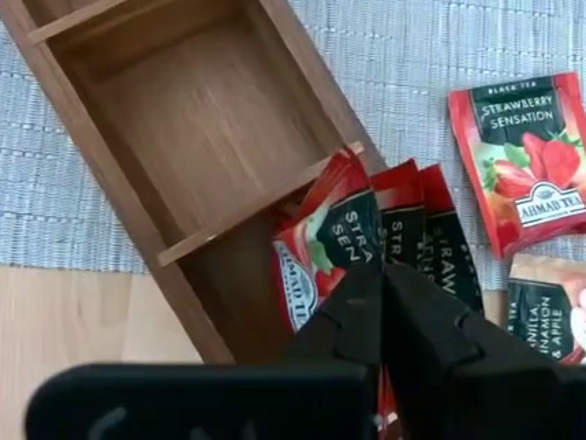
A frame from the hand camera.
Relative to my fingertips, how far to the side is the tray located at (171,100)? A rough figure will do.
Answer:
8 cm left.
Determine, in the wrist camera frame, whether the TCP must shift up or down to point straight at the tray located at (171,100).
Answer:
Up.
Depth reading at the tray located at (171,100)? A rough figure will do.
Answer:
Approximately 18 cm.
